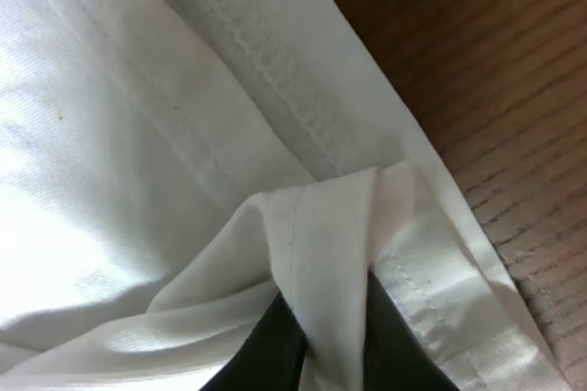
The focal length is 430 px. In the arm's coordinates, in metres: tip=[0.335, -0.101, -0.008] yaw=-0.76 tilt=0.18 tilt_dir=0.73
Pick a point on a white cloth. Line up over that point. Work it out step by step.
White cloth: at (148, 84)
Where the gripper would land: (331, 308)
Error right in the picture ≈ -0.036 m
Error up in the picture ≈ 0.048 m
Picture right, in the arm's axes = (cos(yaw), sin(yaw)) = (cos(-0.76), sin(-0.76)) = (0.725, -0.689)
Picture up, in the arm's axes = (-sin(yaw), cos(yaw)) = (0.689, 0.725)
Move = error right × picture right + error up × picture up = -0.036 × (0.725, -0.689) + 0.048 × (0.689, 0.725) = (0.007, 0.060) m
New position = tip + move = (0.335, -0.101) + (0.007, 0.060) = (0.342, -0.041) m
Length of the move = √(0.007² + 0.060²) = 0.060 m
Lined up already (within 0.02 m)? 0.060 ≥ 0.02, so no
